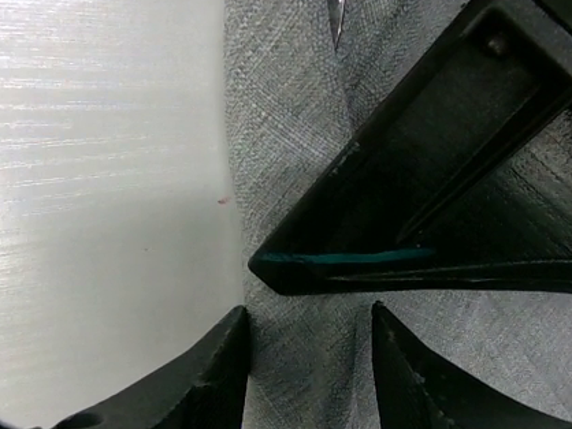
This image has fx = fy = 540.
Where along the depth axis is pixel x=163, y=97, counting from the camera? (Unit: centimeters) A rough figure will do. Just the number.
13
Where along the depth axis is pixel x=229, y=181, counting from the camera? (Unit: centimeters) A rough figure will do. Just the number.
14
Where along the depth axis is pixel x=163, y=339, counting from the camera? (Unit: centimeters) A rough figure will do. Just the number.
14
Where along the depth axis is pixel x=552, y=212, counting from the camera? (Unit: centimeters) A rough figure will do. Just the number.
11
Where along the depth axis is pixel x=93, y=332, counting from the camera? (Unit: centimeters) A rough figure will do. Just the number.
14
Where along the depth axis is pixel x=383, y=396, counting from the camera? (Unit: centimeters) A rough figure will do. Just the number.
12
